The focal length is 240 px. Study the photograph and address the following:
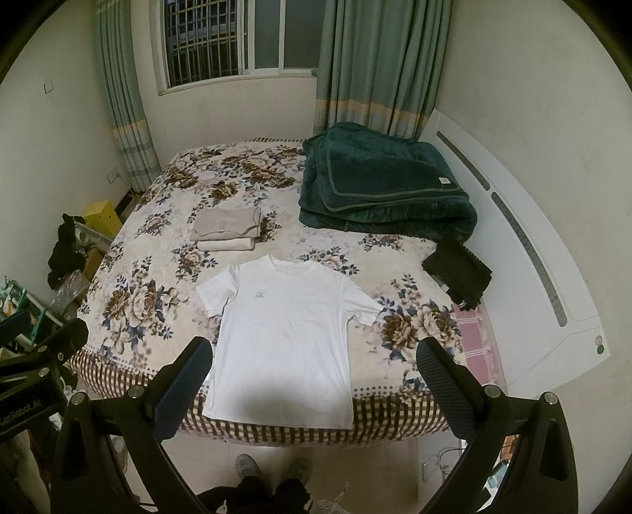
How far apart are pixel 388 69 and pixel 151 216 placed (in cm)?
195.8

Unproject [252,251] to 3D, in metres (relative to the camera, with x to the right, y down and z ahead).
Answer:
(-0.276, -0.072, 1.078)

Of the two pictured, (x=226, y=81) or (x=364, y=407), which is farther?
(x=226, y=81)

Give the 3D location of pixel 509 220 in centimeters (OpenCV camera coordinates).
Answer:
(92.0, -22.1, 85.3)

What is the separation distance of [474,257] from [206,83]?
7.727ft

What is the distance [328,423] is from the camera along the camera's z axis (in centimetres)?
66.7

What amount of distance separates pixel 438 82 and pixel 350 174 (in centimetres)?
141.8

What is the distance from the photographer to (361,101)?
158.1 centimetres

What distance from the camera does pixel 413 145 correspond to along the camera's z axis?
1483 mm

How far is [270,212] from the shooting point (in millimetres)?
1241

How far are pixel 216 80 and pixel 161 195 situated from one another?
1.167 m

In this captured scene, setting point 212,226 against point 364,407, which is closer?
point 364,407

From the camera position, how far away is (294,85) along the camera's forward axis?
5.146 feet

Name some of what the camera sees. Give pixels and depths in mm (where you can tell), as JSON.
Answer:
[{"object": "white T-shirt", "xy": [286, 336], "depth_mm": 828}, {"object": "white headboard", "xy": [525, 253]}, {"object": "floral bedspread", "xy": [134, 301], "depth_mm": 861}, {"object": "folded dark green blanket", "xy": [379, 182], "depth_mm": 1017}]

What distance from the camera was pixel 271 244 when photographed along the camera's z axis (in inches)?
43.82

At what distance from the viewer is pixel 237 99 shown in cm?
164.8

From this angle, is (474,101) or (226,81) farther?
(226,81)

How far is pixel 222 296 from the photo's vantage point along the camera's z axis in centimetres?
91.8
